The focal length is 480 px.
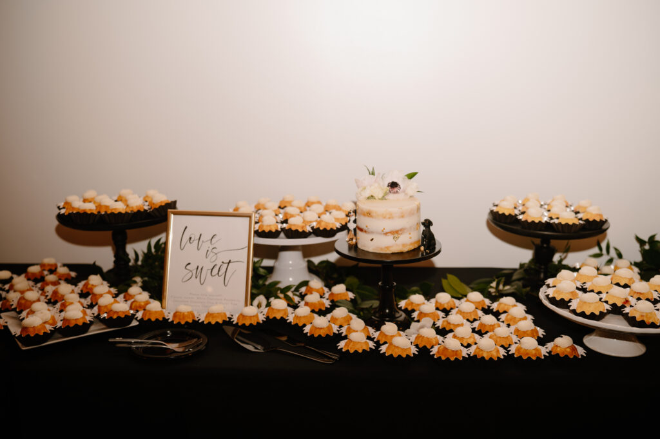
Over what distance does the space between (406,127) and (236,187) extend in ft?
2.24

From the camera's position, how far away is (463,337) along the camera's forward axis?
111 cm

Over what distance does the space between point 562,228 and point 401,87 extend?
729 mm

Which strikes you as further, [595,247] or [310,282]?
[595,247]

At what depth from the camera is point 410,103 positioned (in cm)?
173

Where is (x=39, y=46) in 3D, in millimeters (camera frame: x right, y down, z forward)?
(-1100, -654, 1826)

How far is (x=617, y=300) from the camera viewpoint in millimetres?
1052

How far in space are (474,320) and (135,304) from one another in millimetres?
907

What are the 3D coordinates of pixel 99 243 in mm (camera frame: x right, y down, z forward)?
(-974, 101, 2037)

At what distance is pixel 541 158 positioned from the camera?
174cm

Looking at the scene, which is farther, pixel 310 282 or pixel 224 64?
pixel 224 64

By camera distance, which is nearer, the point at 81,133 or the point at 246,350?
the point at 246,350

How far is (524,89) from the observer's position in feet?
5.52

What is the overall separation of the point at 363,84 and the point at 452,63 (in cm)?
32

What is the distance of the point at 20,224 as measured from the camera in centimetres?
204

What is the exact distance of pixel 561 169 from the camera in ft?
5.70

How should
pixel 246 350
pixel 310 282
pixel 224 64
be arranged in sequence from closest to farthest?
1. pixel 246 350
2. pixel 310 282
3. pixel 224 64

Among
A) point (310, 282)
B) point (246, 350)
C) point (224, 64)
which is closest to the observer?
point (246, 350)

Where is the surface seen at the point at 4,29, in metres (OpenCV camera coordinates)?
(-1.23, -0.72, 1.82)

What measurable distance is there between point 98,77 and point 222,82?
48 centimetres

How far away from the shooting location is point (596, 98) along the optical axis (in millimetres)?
1669

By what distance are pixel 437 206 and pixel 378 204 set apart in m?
0.71

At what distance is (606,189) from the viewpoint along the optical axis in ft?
5.74
